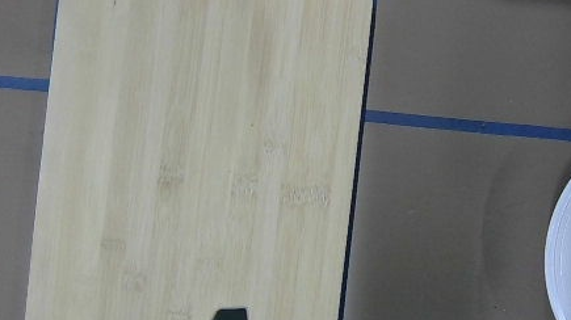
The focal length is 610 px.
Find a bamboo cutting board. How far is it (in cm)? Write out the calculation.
Pixel: (204, 120)
Edges: (41, 170), (349, 205)
Size in the image = √((349 − 41)² + (205 − 170)²) = 310 px
Actual size ≈ 24.3 cm
Depth = focal length × actual size / size in the image = 610 × 24.3 / 310 = 47.8 cm
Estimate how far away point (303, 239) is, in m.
0.483
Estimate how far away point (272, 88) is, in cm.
48.1
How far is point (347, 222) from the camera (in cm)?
48.4
